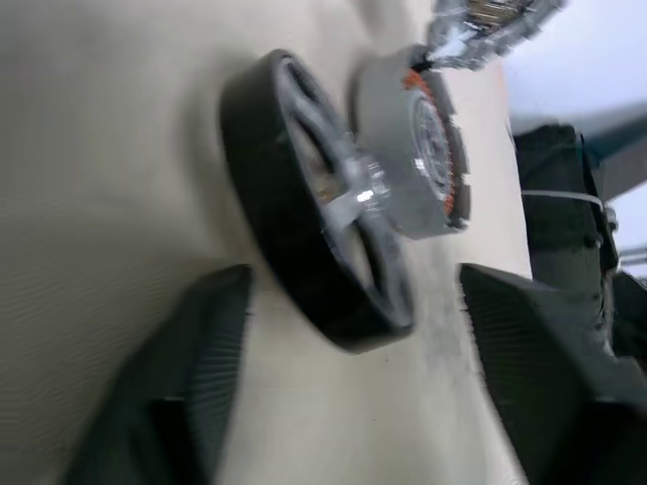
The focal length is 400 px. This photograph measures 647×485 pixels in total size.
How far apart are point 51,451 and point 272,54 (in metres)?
0.095

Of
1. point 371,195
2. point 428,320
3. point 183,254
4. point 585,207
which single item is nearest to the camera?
point 183,254

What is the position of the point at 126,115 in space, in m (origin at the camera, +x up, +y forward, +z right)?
(0.027, 0.085, -0.041)

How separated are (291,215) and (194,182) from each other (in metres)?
0.029

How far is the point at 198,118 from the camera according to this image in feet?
0.332

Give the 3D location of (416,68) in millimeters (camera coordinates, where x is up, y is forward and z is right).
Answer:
(89, 201, 49)

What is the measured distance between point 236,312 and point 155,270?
0.019 metres

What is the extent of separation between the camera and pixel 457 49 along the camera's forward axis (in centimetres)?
20.4

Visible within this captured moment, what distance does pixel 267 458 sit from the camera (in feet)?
0.307

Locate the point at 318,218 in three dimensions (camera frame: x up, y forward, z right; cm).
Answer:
(0.5, 8.3, 0.0)

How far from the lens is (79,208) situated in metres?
0.074

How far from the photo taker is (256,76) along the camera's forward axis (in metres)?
0.093

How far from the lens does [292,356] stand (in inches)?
4.28

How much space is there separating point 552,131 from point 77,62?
0.923 metres

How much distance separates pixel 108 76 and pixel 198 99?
24 millimetres

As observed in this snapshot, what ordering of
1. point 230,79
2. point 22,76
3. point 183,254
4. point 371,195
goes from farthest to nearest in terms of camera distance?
1. point 371,195
2. point 230,79
3. point 183,254
4. point 22,76

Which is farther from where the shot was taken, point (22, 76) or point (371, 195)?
point (371, 195)

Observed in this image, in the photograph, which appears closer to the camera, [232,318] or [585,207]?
[232,318]

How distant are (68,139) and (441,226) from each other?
149 mm

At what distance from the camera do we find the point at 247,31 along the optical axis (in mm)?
124

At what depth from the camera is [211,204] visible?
10.0 cm

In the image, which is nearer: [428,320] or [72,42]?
[72,42]

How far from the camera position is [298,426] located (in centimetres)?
10.6
